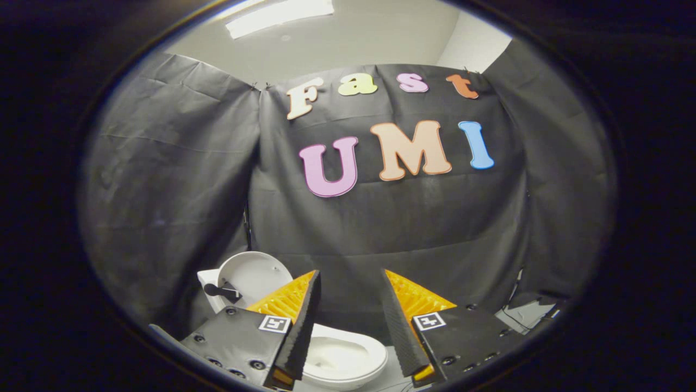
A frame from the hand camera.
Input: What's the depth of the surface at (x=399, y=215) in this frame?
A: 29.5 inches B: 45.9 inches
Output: A
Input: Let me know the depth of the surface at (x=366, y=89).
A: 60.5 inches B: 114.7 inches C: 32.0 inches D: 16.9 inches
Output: C
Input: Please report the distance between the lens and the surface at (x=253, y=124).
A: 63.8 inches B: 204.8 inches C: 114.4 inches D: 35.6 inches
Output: D
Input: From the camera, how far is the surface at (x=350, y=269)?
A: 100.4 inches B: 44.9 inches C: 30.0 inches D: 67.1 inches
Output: C
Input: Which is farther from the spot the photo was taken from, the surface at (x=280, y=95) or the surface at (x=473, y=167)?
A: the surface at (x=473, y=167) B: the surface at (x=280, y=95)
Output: B
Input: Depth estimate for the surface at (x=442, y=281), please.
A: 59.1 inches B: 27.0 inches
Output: B
